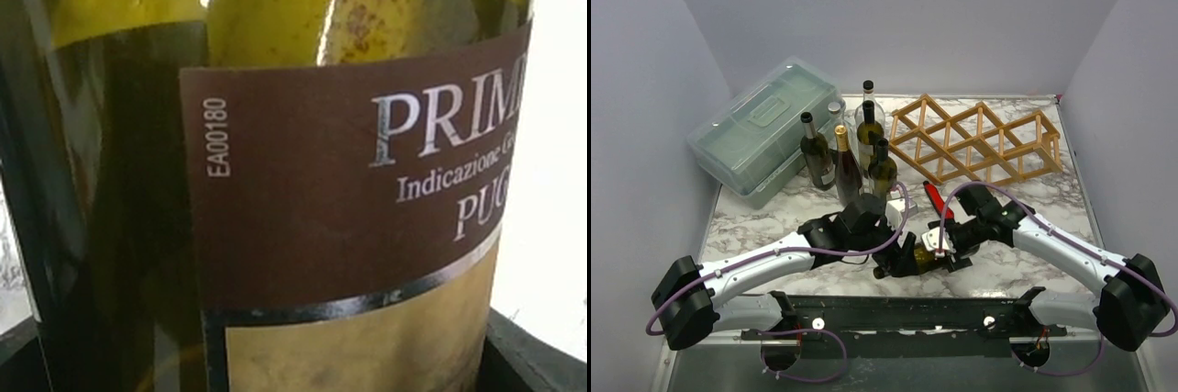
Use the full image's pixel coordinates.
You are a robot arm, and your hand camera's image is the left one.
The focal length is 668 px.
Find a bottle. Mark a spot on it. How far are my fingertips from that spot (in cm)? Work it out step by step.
Where the fingertips would meet: at (274, 304), depth ≈ 14.9 cm
Bottle: at (278, 196), depth ≈ 6.6 cm
Forward = object depth - fingertip depth = 6.6 - 14.9 = -8.3 cm
Right of the fingertips ≈ 0.4 cm
Down from the fingertips ≈ -2.2 cm
Straight-line distance = √(forward² + right² + down²) = √((-8.3)² + 0.4² + (-2.2)²) = 8.6 cm
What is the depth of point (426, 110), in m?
0.067
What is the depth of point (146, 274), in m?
0.073
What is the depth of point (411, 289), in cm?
7.6
